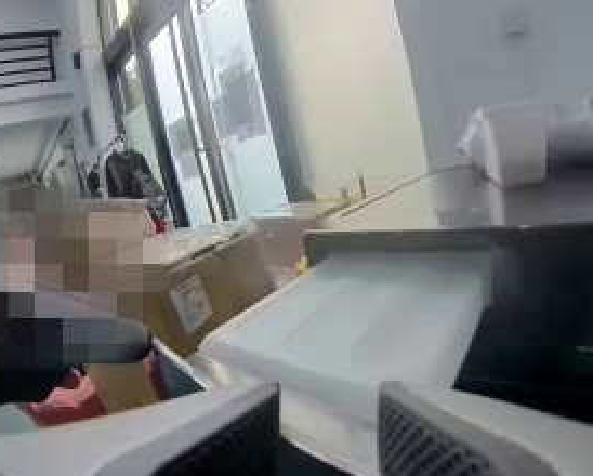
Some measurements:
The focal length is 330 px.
What's the depth to point (252, 42)? Around 1.80 meters.
From the camera's point of view, is point (576, 316) or point (189, 65) farther away? Point (189, 65) sits farther back.
Estimate depth: point (211, 98). I'd estimate 2.30 meters.
Point (375, 20) to point (189, 65), how far? approx 1.58 meters
What distance separates point (375, 20) from the camera? It's roughly 1.31 meters from the lens.
From the camera, how far is point (267, 113)? It's 1.89 meters away.
Camera distance of point (126, 27)? Roughly 2.76 meters.
